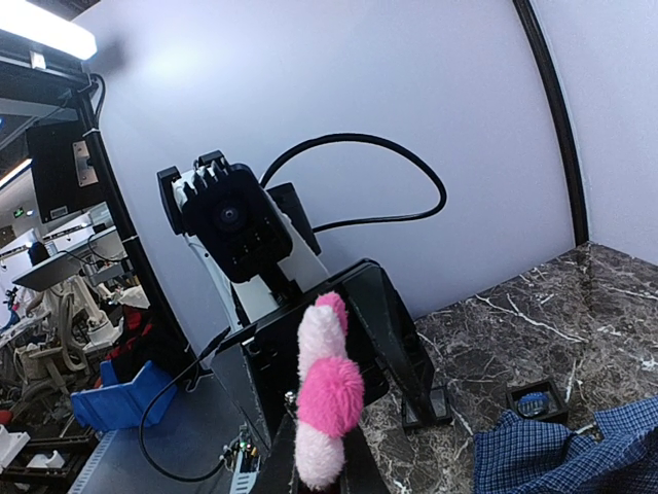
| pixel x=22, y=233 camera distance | 3520 millimeters |
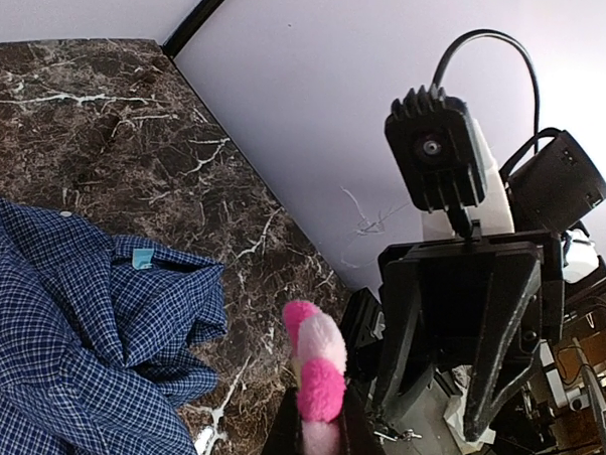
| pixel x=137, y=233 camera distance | 402 millimeters |
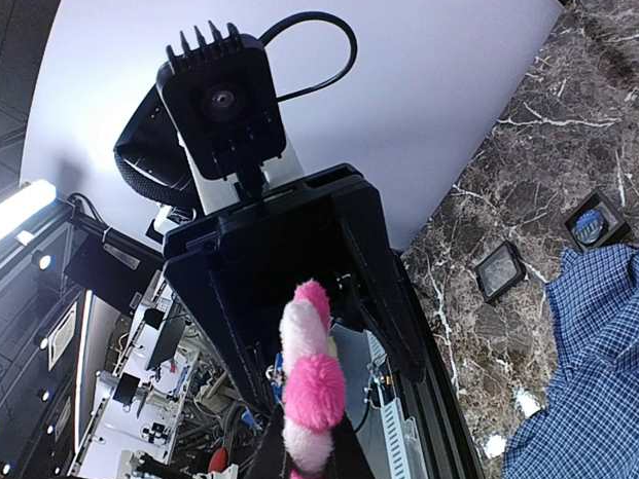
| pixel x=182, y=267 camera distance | 134 millimeters |
